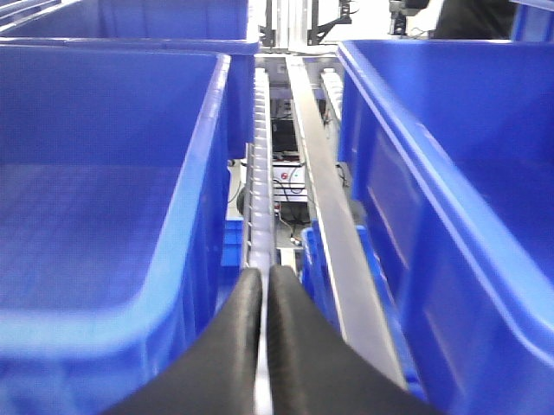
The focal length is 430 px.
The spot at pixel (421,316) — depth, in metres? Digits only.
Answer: 0.302
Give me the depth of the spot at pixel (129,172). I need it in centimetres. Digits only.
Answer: 55.6
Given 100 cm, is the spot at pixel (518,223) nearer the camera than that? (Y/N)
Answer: Y.
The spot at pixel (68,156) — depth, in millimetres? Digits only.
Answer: 561
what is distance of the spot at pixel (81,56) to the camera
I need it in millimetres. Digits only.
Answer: 498
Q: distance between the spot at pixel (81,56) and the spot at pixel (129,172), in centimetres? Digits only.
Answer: 14.9
